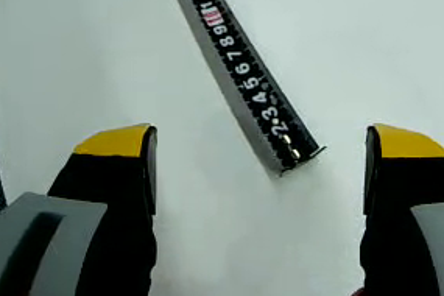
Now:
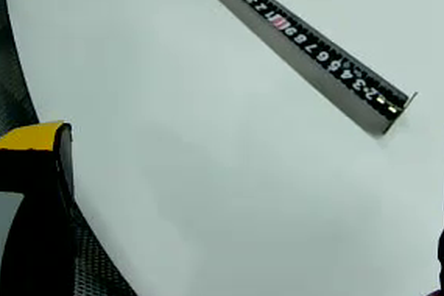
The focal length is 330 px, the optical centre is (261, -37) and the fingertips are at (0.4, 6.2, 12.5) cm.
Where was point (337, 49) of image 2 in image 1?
[260, 64]
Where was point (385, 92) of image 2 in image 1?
[295, 131]
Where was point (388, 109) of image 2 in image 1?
[292, 152]
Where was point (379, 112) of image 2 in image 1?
[277, 154]
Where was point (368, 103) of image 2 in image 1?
[269, 139]
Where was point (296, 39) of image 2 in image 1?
[222, 41]
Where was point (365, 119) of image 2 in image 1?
[266, 152]
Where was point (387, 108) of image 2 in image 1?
[291, 150]
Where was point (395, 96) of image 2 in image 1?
[304, 140]
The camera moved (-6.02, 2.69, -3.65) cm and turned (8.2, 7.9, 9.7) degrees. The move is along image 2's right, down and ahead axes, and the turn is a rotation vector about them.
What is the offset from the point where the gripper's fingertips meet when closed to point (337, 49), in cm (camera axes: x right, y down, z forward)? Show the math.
In image 1: (260, 64)
Lens distortion: small
With the camera's turn undone = (260, 64) rotated by (-8.2, -7.9, -9.7) degrees = (235, 122)
Shift in x = 235 − 337 = -102 px
Pixels from centre = 235 − 261 = -26 px
Depth = (focal length × move right − pixels from centre × move ahead) / shift = (330 × (-6.02) − (-26) × (-3.65)) / (-102) = (-1986.6 − 94.9) / (-102) = -2081.5 / (-102) = 20.4 cm
Right of the camera ≈ 4.9 cm
Down from the camera ≈ 5.5 cm
From the fingertips = (right, down, depth) − fingertips = (4.9, 5.5, 20.4) − (0.4, 6.2, 12.5) = (4.5, -0.7, 7.9) cm
If I closed now, would that point be between the fingertips? no
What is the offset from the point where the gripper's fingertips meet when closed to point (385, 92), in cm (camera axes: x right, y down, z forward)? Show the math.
In image 1: (295, 131)
Lens distortion: too large to triangulate
Depth ≈ 17.5 cm
Right of the camera ≈ 7.4 cm
Down from the camera ≈ 7.6 cm
From the fingertips = (right, down, depth) − fingertips = (7.4, 7.6, 17.5) − (0.4, 6.2, 12.5) = (7.0, 1.4, 5.0) cm
If I closed now, would that point be between the fingertips? no
